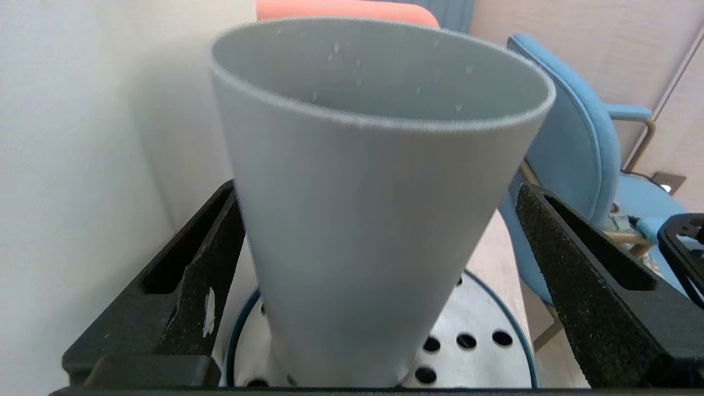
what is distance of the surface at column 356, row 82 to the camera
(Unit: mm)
121 mm
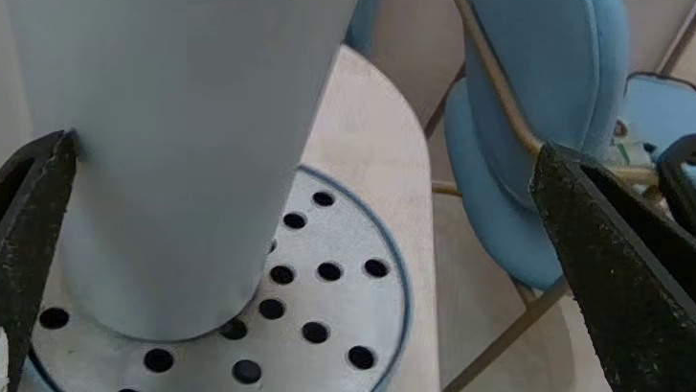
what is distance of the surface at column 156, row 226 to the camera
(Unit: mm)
138 mm
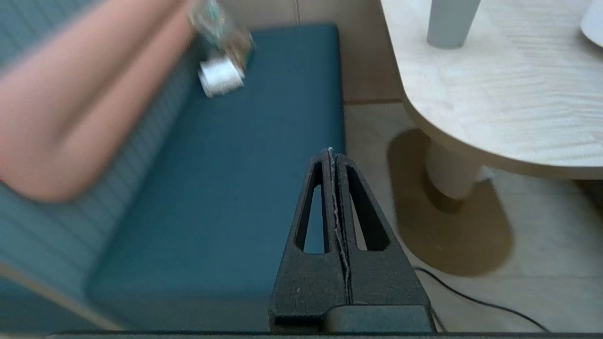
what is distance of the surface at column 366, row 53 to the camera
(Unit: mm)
1460 mm
